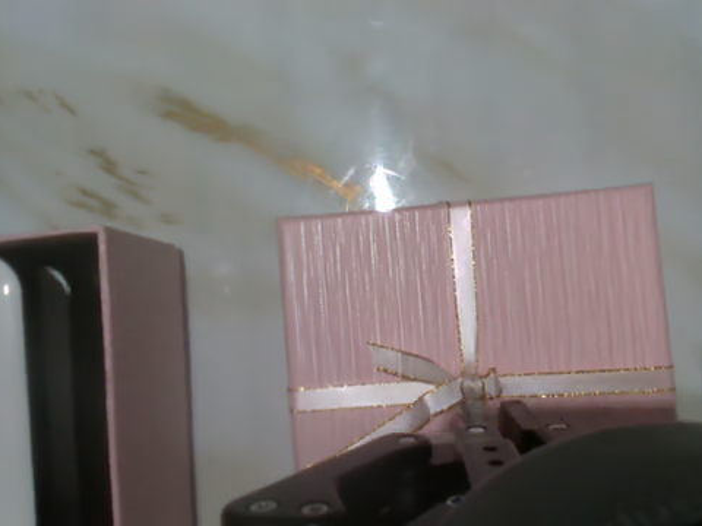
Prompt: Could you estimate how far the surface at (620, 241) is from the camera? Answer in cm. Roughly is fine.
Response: I'd estimate 25 cm.

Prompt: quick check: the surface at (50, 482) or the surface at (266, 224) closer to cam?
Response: That's the surface at (50, 482).

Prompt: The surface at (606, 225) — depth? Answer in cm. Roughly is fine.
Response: About 25 cm.

